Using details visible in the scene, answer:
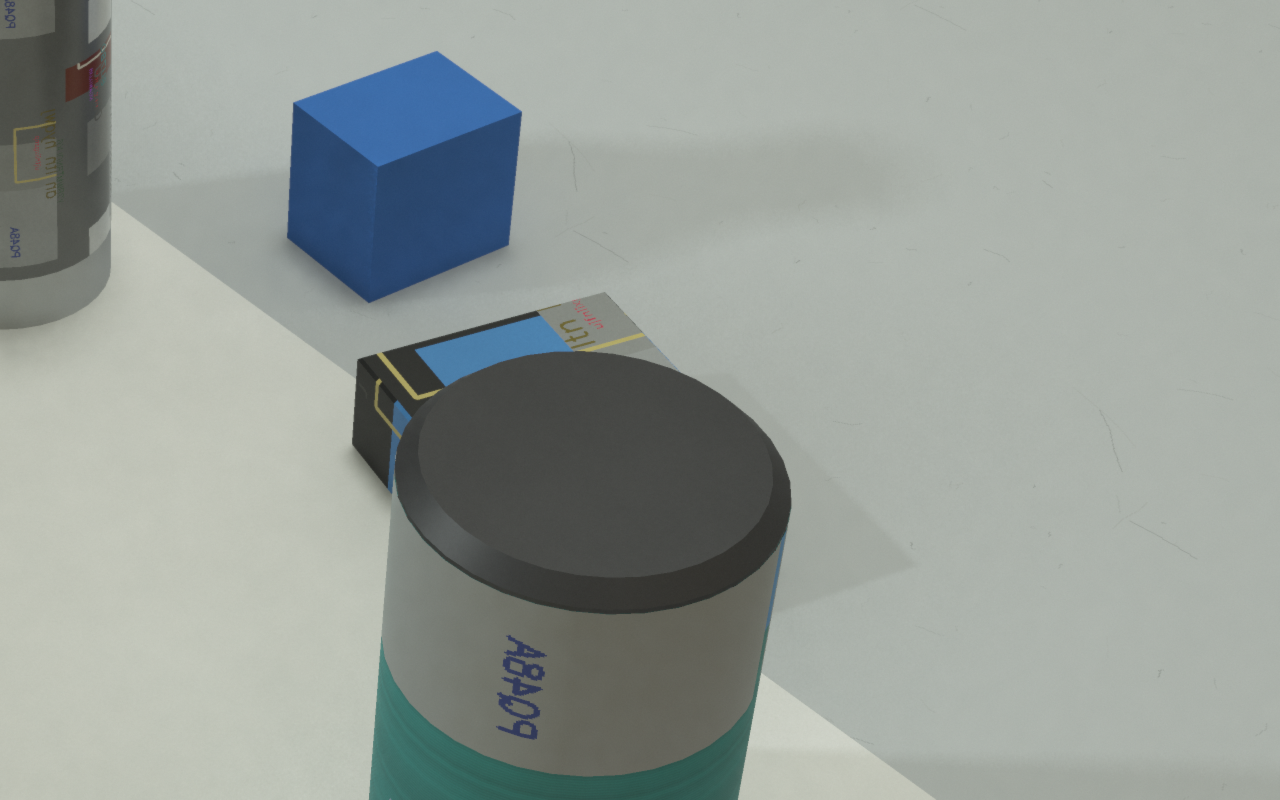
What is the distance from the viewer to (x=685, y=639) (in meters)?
0.538

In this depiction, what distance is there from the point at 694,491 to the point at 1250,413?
271 mm

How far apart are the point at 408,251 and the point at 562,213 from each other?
2.30 inches

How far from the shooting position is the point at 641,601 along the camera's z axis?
20.81 inches

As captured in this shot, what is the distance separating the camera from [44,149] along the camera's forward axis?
2.349 ft

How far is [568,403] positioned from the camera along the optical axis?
56.6 centimetres

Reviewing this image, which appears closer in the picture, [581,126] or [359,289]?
[359,289]

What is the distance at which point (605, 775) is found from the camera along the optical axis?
1.814 ft

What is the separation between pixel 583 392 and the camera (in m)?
0.569

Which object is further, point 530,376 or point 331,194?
point 331,194

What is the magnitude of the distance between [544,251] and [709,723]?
26.3cm

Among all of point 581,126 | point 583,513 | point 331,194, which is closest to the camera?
point 583,513

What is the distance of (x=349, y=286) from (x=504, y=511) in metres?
0.247

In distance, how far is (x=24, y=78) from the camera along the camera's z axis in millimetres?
701

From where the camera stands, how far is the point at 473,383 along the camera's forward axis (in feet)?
1.862

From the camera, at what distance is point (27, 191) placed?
72.1cm

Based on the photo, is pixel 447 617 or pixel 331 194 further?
pixel 331 194

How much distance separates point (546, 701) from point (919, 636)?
172 mm

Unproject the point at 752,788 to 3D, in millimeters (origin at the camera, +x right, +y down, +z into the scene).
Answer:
(24, 84, 646)

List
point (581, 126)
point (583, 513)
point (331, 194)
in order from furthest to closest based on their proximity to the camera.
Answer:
point (581, 126)
point (331, 194)
point (583, 513)

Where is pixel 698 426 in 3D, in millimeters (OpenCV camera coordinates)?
(11, 5, 565)

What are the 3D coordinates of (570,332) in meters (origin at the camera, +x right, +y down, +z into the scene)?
(-0.017, -0.016, 0.723)

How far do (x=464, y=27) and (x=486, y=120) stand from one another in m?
0.123
